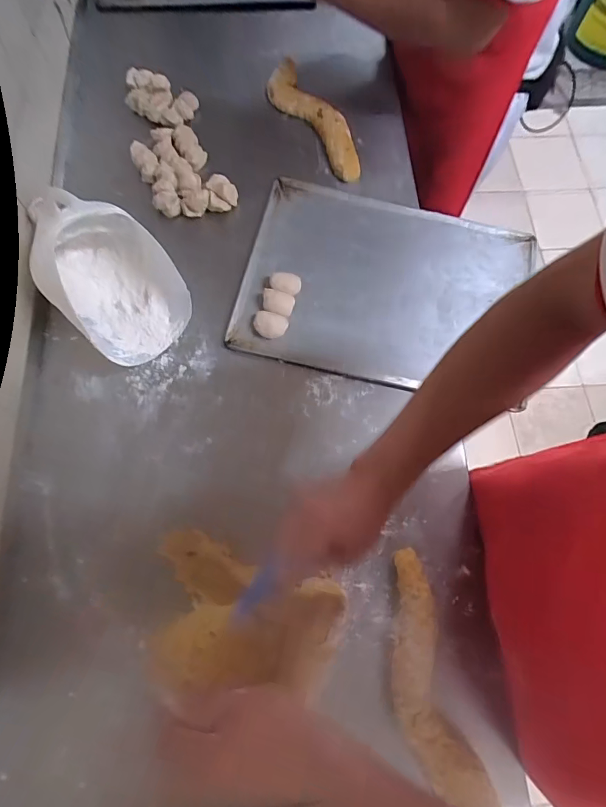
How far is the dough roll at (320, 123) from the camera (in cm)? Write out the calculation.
Edge pixels: (271, 74), (360, 175)
Physical size: about 24.4 cm
Size in the image = sqrt((360 - 271)^2 + (175 - 74)^2) = 135 px
Focal length: about 450 px
Depth = focal length * physical size / size in the image = 450 * 24.4 / 135 = 81.3 cm
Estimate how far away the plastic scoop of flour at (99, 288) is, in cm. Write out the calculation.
Edge pixels: (33, 199), (175, 342)
Physical size: about 28.4 cm
Size in the image = sqrt((175 - 33)^2 + (342 - 199)^2) = 202 px
Depth = focal length * physical size / size in the image = 450 * 28.4 / 202 = 63.3 cm
